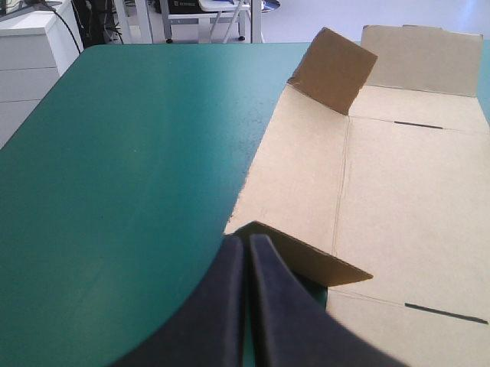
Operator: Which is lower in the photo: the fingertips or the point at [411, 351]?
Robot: The point at [411, 351].
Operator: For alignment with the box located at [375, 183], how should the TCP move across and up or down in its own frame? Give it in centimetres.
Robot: Right by 14.9 centimetres; down by 9.8 centimetres.
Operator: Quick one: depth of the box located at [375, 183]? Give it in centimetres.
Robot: 42.3 centimetres.
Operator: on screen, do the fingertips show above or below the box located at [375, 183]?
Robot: Below.
